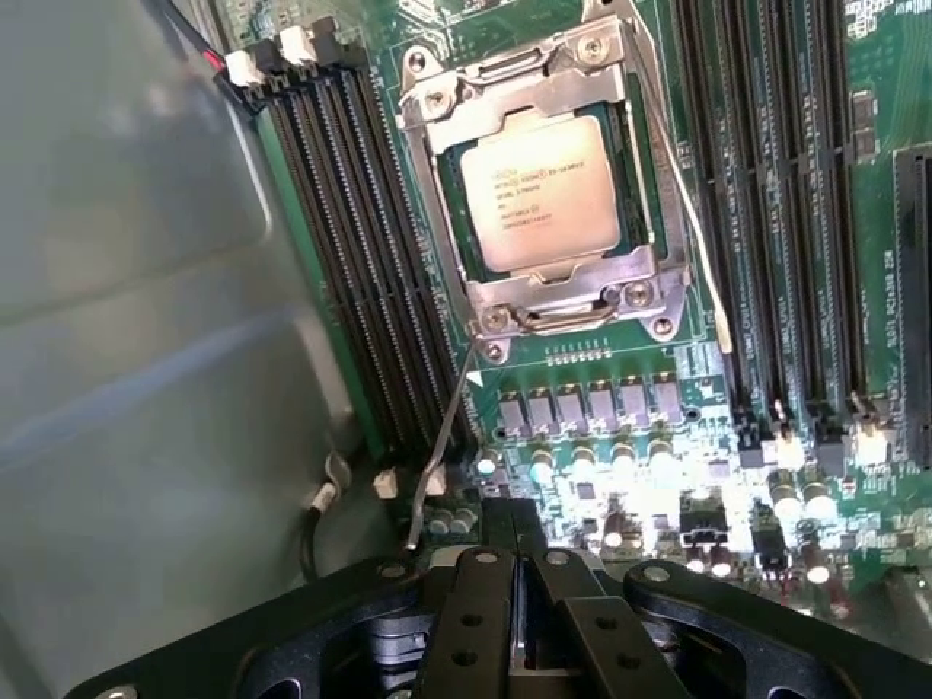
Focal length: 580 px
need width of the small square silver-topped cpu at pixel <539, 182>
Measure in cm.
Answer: 4.3 centimetres
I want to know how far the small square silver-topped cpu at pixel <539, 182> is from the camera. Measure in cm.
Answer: 16.8 centimetres
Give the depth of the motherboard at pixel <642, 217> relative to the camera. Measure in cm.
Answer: 16.8 centimetres
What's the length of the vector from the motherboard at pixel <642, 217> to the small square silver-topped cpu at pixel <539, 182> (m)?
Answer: 0.032 metres
